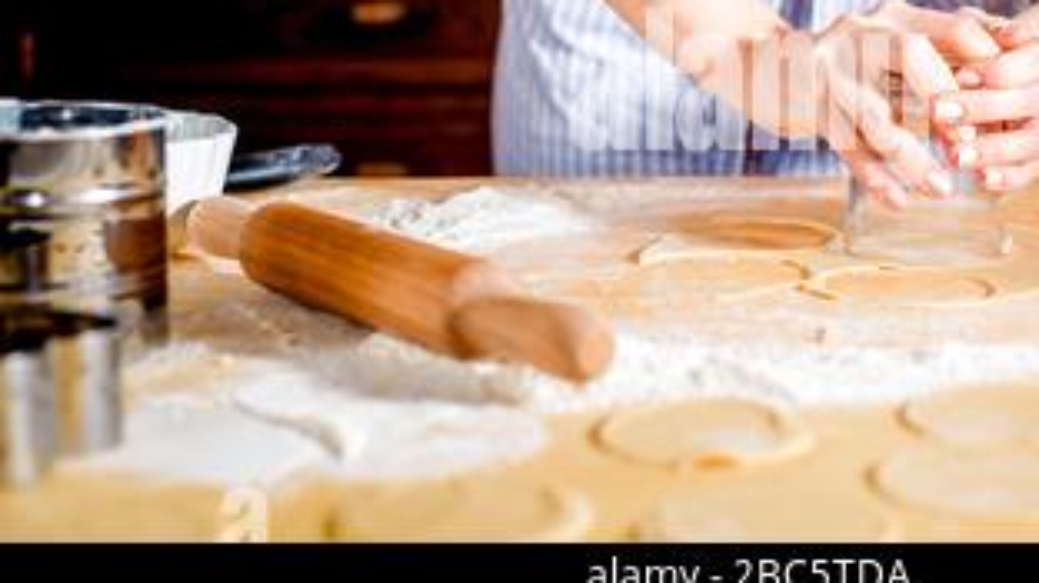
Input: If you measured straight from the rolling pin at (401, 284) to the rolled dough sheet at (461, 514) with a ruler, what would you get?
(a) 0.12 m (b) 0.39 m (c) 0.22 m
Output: c
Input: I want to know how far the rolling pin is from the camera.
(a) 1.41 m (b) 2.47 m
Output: a
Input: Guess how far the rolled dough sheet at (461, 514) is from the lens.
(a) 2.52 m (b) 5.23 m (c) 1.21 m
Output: c
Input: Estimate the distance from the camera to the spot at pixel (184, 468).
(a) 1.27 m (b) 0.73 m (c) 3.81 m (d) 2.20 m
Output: a
